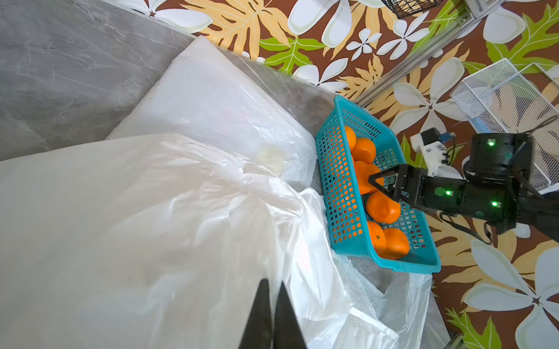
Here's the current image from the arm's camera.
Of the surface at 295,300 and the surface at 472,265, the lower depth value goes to the surface at 295,300.
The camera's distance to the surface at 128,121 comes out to 29.5 centimetres.
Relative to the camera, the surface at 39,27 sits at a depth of 28.6 centimetres.
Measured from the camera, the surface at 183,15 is 45.1 centimetres away.
